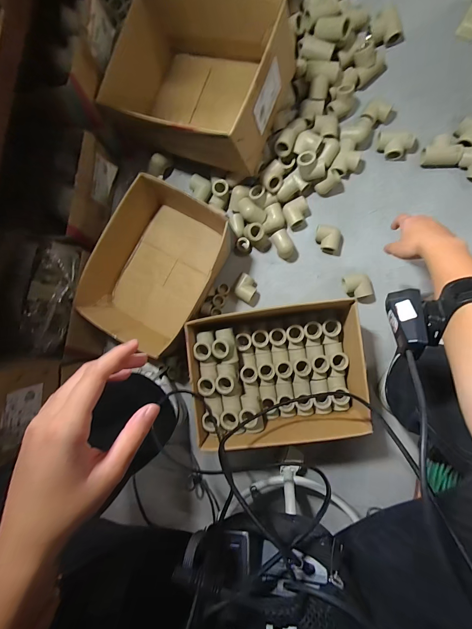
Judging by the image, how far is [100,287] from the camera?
57.1cm

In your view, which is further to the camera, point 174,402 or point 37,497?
point 174,402

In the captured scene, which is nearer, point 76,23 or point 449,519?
point 449,519

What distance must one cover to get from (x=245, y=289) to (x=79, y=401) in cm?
43.0

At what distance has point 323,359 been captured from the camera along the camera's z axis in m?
0.531

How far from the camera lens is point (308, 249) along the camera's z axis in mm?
588

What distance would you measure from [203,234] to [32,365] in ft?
1.285

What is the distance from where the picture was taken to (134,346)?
0.706 ft

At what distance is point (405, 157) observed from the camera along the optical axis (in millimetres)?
570

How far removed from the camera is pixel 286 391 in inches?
21.94

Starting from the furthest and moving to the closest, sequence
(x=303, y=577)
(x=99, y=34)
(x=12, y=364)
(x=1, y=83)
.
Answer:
(x=99, y=34)
(x=12, y=364)
(x=1, y=83)
(x=303, y=577)

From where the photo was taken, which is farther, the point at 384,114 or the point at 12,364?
the point at 384,114

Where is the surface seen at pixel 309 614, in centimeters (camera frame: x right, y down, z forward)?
(6.2, 25.2, 23.4)

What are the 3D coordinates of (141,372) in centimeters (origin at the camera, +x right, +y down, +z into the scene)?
(-18.7, 11.4, 55.0)

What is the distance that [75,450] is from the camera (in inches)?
6.61

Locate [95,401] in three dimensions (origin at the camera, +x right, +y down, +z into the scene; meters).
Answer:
(-0.092, 0.057, 0.183)

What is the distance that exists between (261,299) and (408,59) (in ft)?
1.939

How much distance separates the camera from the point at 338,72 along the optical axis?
53.4cm

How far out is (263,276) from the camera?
603 mm

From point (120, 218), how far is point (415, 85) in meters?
0.675

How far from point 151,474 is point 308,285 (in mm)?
522

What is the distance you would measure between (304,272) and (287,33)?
396 millimetres

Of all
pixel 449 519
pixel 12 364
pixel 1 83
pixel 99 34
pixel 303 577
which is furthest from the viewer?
pixel 99 34
